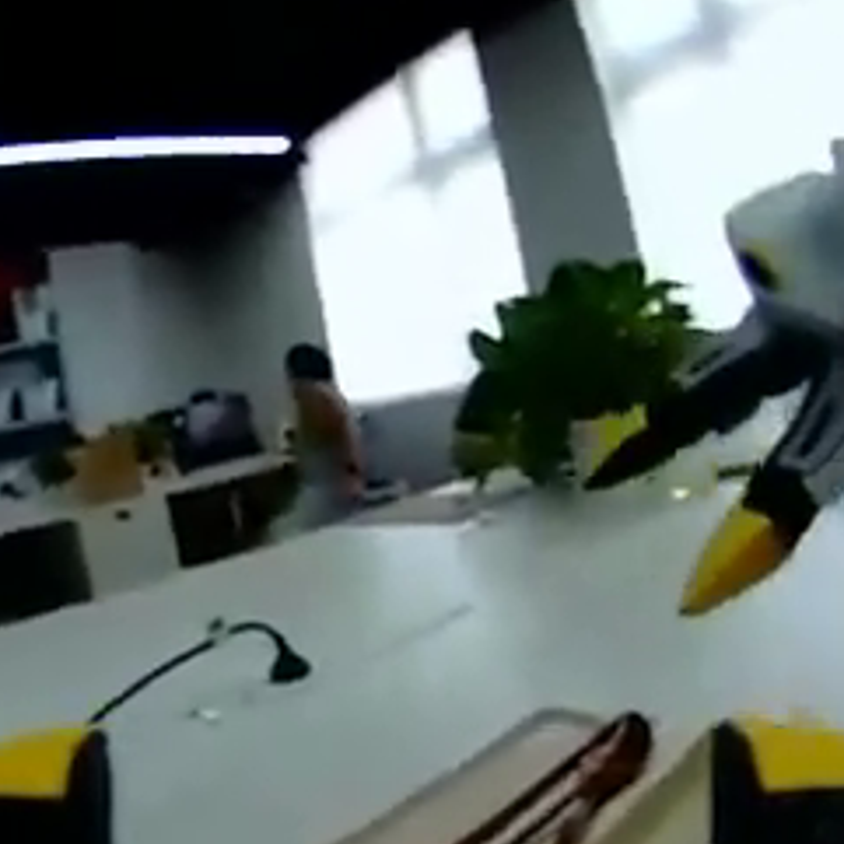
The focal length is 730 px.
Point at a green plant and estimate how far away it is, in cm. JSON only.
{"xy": [586, 348], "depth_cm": 108.4}
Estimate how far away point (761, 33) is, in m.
2.205
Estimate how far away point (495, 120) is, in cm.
322.7
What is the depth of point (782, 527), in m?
0.267
